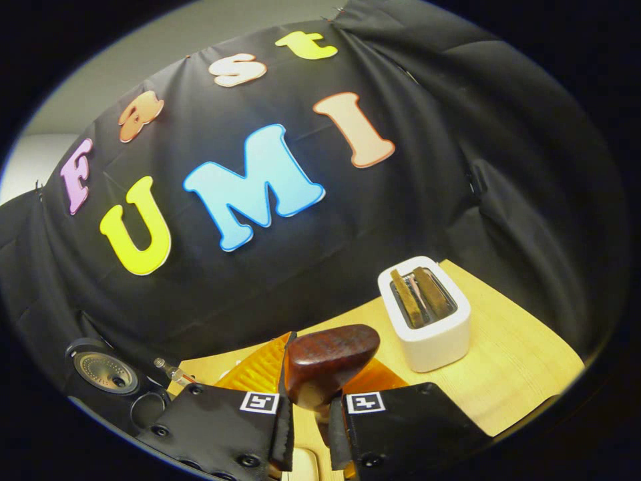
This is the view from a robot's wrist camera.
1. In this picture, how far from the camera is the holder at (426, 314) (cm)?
27.7cm or so.
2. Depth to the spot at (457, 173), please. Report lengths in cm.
Approximately 61.6cm.
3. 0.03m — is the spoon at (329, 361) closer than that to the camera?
No.
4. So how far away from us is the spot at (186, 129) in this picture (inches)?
It's 19.6in away.
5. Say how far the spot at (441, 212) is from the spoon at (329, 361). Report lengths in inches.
approx 29.9in
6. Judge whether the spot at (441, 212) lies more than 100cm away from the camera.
No.
